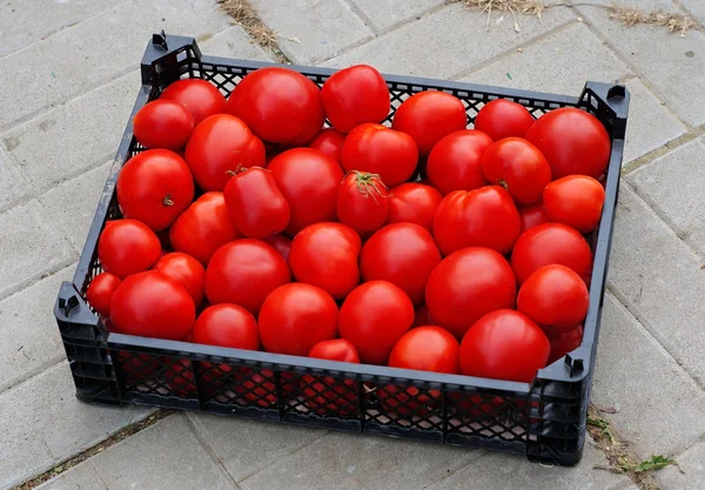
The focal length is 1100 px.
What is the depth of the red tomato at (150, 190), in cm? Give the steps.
Edges: (155, 149), (155, 231)
Physical span ≈ 17.7 cm
Span in the image = 231 - 149 = 82 px
Depth = focal length × physical span / span in the image = 1100 × 17.7 / 82 = 237.4 cm
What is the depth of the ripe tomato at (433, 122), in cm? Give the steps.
Edges: (406, 133), (457, 97)
Physical span ≈ 13.9 cm
Span in the image = √((457 - 406)² + (133 - 97)²) = 62 px
Depth = focal length × physical span / span in the image = 1100 × 13.9 / 62 = 246.6 cm
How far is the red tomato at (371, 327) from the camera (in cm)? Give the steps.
Edges: (407, 294), (361, 360)
Physical span ≈ 16.0 cm
Span in the image = √((407 - 361)² + (360 - 294)²) = 80 px
Depth = focal length × physical span / span in the image = 1100 × 16.0 / 80 = 220.0 cm
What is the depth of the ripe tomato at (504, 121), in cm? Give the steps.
Edges: (474, 119), (534, 119)
Physical span ≈ 13.4 cm
Span in the image = 534 - 474 = 60 px
Depth = focal length × physical span / span in the image = 1100 × 13.4 / 60 = 245.7 cm
